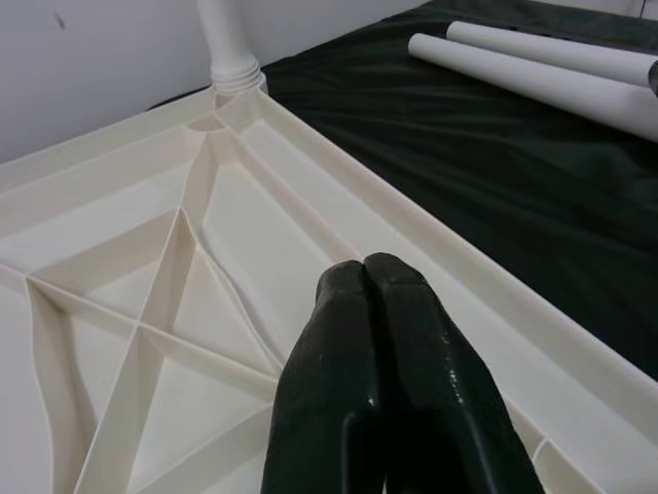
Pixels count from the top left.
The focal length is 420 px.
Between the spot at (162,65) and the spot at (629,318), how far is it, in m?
~0.446 m
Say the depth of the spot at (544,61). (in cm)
~38.2 cm
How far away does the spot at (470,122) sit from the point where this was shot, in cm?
~38.9 cm
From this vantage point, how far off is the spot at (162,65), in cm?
~42.0 cm
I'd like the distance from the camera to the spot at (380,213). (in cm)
~28.4 cm
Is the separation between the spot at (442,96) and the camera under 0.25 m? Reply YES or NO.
NO
